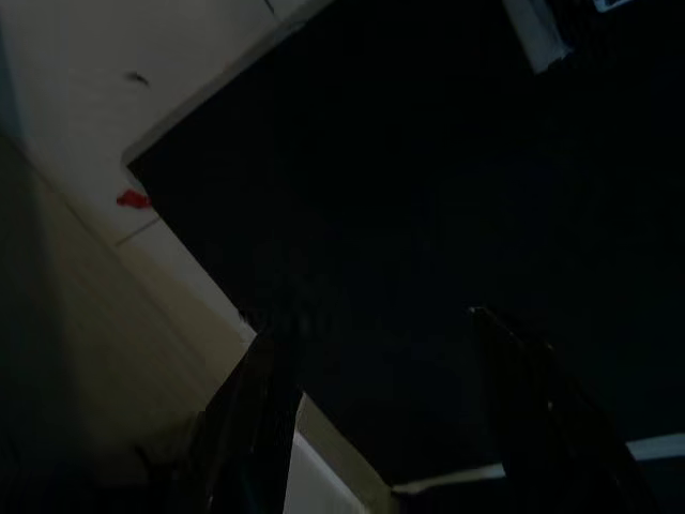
From where the camera stands, is pixel (221, 436) or pixel (124, 267) closer? Answer in JSON.

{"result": "pixel (221, 436)"}

Which is nearer in depth, pixel (309, 267) or pixel (350, 428)? Answer in JSON.

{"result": "pixel (309, 267)"}

Who's farther from the camera here, pixel (314, 280) or pixel (448, 478)? Answer in JSON.

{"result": "pixel (448, 478)"}

Does pixel (135, 232) sit beyond the 20 in mark from the camera? Answer in JSON.

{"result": true}

Give the 3D distance separating pixel (135, 232) and pixel (448, 478). I need it in inches. Round it. Answer in JSON.

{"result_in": 33}

Next, the distance between pixel (350, 428) and pixel (124, 267). I need it in inches. Round it. Answer in JSON.

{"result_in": 22}

